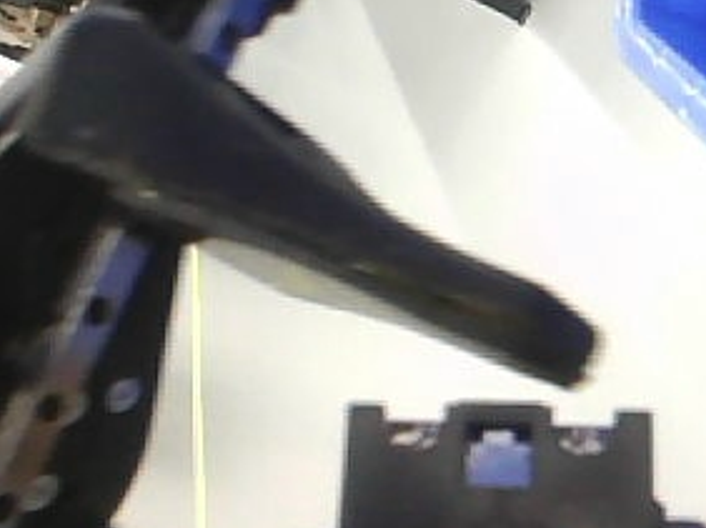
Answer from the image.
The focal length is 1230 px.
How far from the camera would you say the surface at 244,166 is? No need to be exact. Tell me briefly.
About 16 cm from the camera.
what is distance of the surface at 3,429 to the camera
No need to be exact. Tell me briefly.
18 cm from the camera.
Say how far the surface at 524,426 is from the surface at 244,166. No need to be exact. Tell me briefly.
It comes to 6 cm.
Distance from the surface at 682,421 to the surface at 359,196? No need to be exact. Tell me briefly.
approx 176 cm
